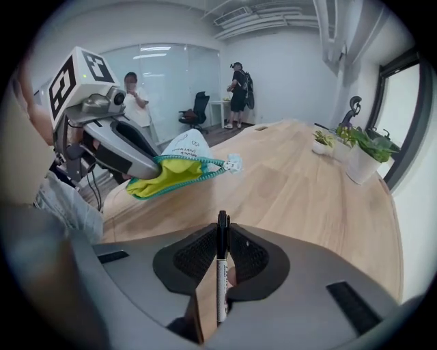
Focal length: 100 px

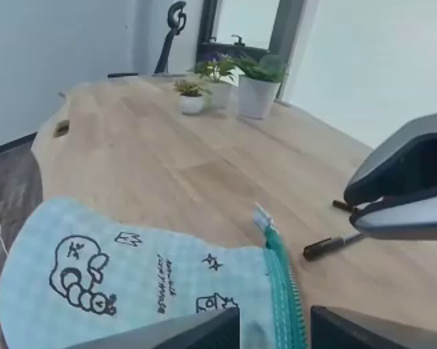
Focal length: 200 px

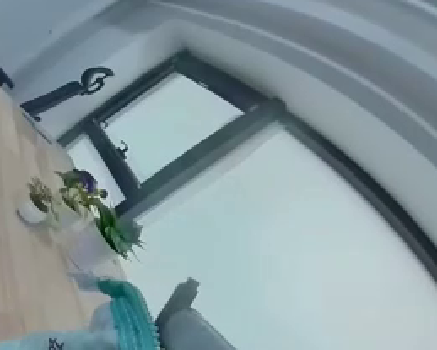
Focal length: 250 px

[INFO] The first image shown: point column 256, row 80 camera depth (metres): 2.116
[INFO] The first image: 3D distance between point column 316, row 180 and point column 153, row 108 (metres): 2.844
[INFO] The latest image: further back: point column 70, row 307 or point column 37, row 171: point column 37, row 171
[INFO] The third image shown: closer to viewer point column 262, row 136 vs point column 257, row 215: point column 257, row 215
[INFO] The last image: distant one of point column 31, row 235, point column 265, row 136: point column 265, row 136
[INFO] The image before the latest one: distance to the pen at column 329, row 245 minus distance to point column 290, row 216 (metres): -0.048
